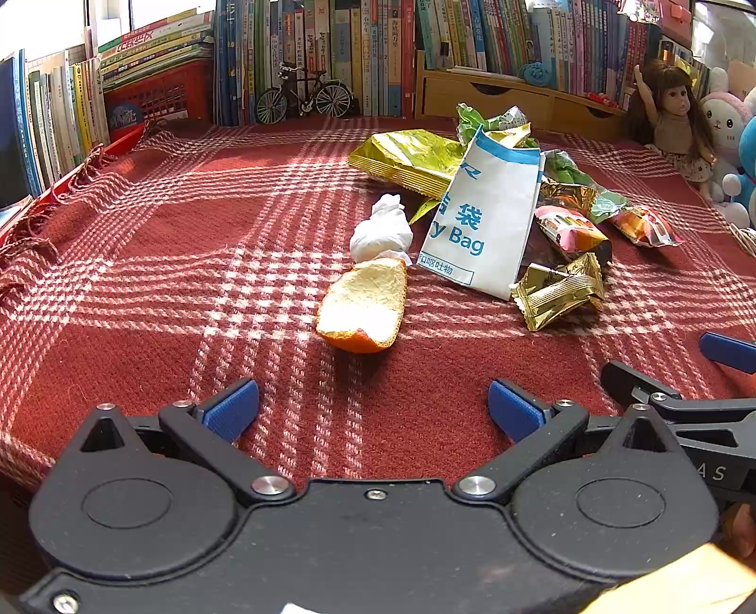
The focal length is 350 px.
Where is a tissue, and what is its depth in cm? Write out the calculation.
Location: (382, 231)
Edge pixels: (355, 228), (411, 229)
Size in pixels = sqrt((411 - 355)**2 + (229 - 228)**2) = 56 px
Actual size ~ 3.3 cm
Distance from the camera = focal length * actual size / size in pixels = 350 * 3.3 / 56 = 20.6 cm
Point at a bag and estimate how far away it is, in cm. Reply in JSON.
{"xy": [487, 221], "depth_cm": 21.1}
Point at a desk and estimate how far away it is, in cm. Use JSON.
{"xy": [141, 264], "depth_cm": 21.3}
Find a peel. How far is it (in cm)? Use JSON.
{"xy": [364, 306], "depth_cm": 17.7}
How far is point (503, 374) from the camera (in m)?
0.15
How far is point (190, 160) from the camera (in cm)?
37.4
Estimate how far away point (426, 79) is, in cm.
50.3
